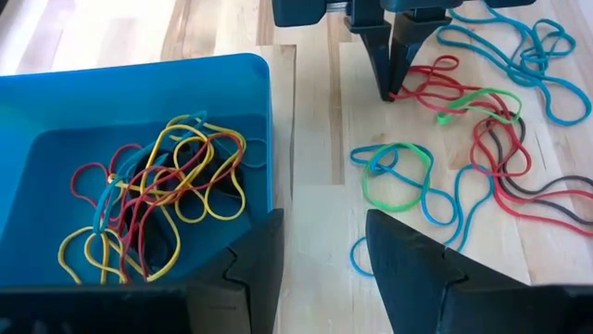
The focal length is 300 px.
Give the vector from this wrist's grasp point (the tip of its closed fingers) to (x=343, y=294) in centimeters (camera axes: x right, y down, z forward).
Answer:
(2.2, 7.3, 11.1)

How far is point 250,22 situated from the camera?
0.329 metres

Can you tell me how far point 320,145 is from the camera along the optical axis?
267 mm

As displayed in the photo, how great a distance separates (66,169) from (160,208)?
12.0 centimetres

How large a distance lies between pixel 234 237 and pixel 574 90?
32.6cm

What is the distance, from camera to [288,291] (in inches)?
8.80

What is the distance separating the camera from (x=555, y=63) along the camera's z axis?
0.282 metres

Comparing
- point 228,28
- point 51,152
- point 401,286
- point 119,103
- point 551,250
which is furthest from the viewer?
point 228,28

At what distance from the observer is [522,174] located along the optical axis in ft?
0.760

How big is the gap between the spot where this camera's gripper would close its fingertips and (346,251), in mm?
132

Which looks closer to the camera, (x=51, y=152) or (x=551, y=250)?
(x=551, y=250)

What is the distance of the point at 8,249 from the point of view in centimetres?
24.9

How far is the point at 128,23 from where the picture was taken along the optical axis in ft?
1.122

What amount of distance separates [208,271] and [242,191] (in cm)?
17.5

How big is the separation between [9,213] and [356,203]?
0.987 feet

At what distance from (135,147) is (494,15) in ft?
1.248

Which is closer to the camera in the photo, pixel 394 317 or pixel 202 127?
pixel 394 317

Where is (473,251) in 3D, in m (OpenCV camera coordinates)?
(0.132, 0.062, 0.225)

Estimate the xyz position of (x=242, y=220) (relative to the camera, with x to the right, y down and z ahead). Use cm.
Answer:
(-4.6, 4.1, 24.4)

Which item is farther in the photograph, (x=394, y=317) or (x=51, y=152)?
(x=51, y=152)

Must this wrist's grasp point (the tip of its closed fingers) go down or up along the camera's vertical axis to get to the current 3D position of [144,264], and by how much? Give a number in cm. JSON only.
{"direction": "down", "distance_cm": 4.8}

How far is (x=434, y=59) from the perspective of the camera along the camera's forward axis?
0.292 meters

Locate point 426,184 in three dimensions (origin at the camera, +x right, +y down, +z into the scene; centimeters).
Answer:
(10.4, 1.2, 24.4)

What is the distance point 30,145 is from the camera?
0.284 m

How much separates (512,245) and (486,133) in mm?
96

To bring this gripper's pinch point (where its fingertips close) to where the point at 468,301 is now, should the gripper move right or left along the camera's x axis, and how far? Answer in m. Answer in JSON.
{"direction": "right", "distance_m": 0.020}

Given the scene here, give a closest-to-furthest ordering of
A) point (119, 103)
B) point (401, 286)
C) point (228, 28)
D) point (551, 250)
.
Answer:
point (401, 286) → point (551, 250) → point (119, 103) → point (228, 28)
